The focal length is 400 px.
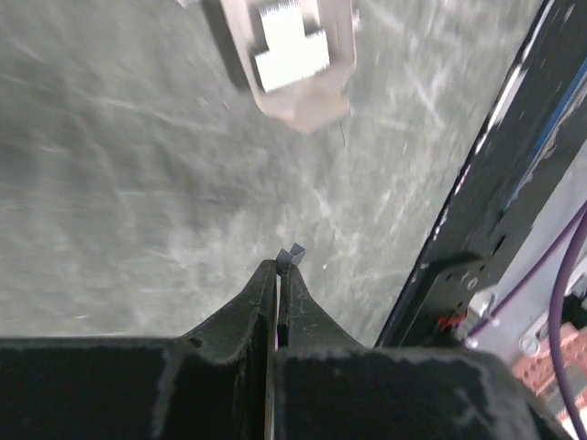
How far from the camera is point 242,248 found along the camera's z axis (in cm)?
18.6

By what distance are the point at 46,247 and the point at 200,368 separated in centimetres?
12.7

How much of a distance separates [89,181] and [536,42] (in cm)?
21.9

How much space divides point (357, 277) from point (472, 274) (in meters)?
0.120

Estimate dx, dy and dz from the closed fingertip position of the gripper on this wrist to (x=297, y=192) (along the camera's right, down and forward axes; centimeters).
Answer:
(0.6, -3.1, 3.3)

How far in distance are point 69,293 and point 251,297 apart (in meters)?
0.093

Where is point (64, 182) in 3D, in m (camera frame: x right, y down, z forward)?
(-0.075, -0.012, 0.130)

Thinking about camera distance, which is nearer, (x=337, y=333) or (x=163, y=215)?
(x=337, y=333)

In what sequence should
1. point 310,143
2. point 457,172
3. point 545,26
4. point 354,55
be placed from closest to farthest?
point 354,55
point 310,143
point 545,26
point 457,172

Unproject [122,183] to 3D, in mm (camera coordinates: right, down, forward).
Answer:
(-60, -13, 140)

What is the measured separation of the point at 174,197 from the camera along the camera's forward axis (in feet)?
0.503

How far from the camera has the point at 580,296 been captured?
47.9cm

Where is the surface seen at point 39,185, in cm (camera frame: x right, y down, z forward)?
(-8.1, -1.1, 12.7)

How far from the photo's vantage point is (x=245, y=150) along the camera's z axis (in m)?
0.156

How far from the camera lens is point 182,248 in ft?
0.555

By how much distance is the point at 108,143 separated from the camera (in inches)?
5.10

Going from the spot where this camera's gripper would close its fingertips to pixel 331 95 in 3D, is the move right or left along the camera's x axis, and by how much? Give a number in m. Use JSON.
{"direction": "right", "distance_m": 0.018}

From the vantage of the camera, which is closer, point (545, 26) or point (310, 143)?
point (310, 143)

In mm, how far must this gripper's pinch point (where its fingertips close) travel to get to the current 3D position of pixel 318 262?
74

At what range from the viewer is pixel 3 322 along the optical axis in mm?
148

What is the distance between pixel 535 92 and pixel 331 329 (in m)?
0.215

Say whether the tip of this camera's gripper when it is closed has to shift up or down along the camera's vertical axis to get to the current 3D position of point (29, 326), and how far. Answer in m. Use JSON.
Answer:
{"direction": "down", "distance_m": 0.024}

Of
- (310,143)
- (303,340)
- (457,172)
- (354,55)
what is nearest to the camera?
(303,340)

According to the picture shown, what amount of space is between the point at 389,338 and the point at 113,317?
22.4cm

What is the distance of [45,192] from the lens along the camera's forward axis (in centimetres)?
12.9

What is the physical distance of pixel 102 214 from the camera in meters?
0.143

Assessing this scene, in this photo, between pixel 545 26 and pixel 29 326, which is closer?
pixel 29 326
